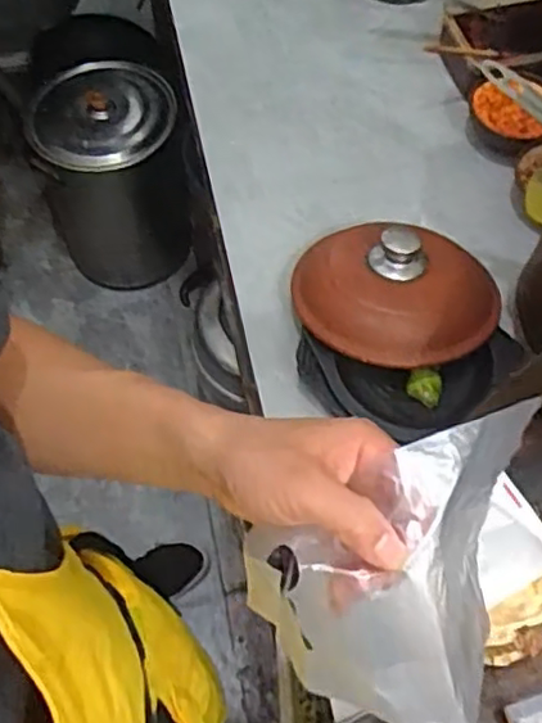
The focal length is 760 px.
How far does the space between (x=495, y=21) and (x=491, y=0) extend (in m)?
0.031

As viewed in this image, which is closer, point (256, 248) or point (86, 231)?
point (256, 248)

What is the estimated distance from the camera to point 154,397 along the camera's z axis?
0.421 m

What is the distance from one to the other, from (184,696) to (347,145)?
2.053ft

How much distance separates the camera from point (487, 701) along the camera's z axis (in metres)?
0.602

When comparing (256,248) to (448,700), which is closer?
(448,700)

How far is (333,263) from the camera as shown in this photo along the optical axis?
2.607 ft

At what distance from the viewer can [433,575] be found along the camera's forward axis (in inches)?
14.94

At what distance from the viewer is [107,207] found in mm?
1423

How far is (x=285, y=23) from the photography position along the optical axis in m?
1.022

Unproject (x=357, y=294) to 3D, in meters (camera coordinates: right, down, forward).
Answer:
(0.084, -0.066, 0.742)

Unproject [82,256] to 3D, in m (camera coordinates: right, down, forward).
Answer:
(-0.388, -0.217, 1.543)

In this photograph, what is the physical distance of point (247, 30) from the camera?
3.277ft

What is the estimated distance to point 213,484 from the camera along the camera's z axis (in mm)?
406

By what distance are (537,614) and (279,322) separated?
1.194 feet

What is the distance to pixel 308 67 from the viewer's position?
0.963 m

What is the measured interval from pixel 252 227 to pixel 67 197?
0.681 meters

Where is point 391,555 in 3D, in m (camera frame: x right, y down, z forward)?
(0.057, 0.091, 0.370)

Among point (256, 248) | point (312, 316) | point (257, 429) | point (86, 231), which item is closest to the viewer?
point (257, 429)

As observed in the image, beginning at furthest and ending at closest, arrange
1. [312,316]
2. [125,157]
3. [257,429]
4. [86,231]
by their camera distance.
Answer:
[86,231] → [125,157] → [312,316] → [257,429]

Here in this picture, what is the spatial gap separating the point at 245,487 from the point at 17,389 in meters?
0.151

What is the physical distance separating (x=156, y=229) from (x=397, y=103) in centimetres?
63.7

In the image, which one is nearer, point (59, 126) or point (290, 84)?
point (290, 84)
